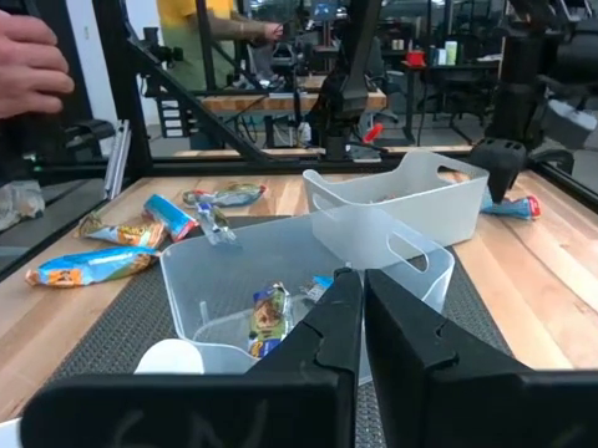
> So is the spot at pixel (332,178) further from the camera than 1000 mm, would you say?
no
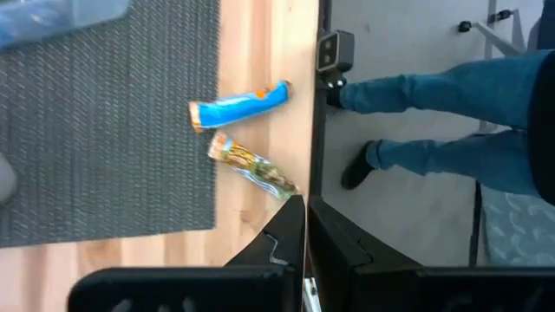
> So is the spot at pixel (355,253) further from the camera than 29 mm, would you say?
yes
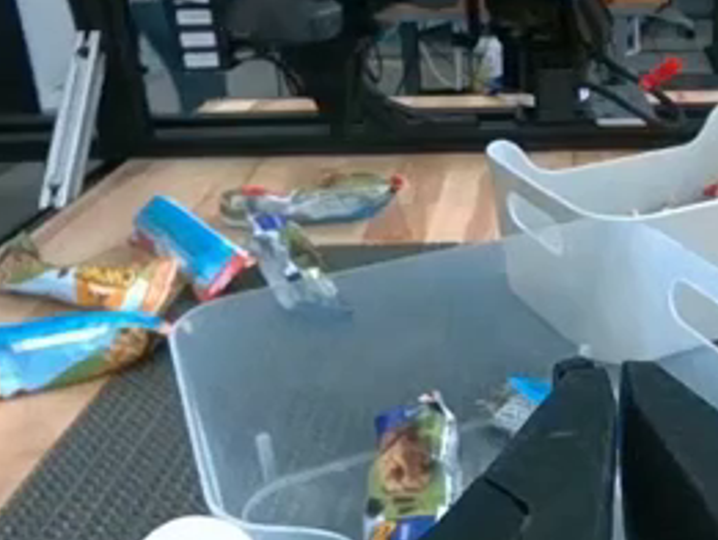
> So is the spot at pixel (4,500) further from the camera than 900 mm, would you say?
no
